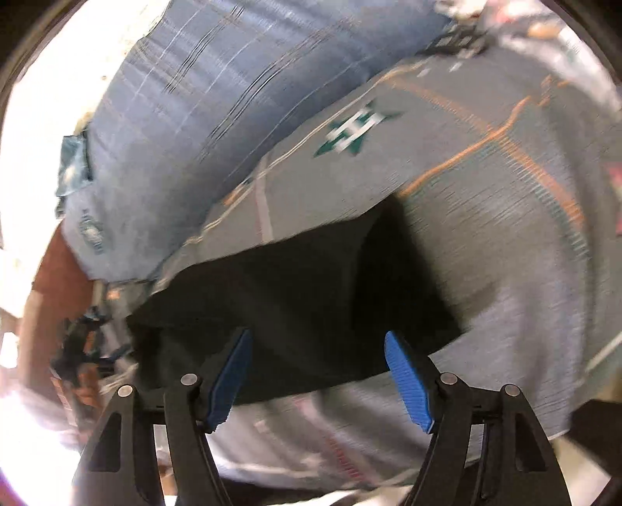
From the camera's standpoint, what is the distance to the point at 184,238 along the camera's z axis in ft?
1.676

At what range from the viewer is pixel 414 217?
0.147 m

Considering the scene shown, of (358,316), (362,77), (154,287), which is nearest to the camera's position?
(358,316)

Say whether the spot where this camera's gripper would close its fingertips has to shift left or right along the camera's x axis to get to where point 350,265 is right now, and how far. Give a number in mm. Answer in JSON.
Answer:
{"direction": "right", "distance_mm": 22}

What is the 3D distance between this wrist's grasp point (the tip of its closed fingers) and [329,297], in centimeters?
3.2

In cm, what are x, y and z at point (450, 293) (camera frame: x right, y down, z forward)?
(7.6, 1.6, 11.9)

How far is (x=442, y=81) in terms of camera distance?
173 mm

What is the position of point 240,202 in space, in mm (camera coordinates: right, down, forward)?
(-114, -95, 340)

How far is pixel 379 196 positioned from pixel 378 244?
4.2 cm

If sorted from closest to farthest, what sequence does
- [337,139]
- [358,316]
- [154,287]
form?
[358,316] → [337,139] → [154,287]

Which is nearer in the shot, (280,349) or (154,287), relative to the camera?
(280,349)

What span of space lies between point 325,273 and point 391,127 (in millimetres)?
153

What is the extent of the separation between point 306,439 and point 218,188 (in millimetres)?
455

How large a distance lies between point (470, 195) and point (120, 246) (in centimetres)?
74.7

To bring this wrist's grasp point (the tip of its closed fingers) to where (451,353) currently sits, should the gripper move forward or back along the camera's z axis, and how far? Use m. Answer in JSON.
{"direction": "back", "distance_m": 0.021}

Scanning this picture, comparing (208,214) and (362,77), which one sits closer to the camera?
(362,77)

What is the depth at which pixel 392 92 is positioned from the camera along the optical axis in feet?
0.708

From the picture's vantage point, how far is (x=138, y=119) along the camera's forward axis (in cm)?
31.4

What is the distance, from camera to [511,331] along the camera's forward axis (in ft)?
0.297

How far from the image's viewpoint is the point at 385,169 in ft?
0.581

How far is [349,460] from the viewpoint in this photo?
0.392 ft

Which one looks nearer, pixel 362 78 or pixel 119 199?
pixel 362 78

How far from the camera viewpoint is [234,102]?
0.325 meters

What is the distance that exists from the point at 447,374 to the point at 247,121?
1.441ft

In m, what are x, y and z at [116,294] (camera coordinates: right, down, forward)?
(-0.619, 0.090, 0.540)

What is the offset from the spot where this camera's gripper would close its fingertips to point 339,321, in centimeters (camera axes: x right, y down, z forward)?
(1.4, -0.1, 2.0)

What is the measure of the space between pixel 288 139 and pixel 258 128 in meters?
0.074
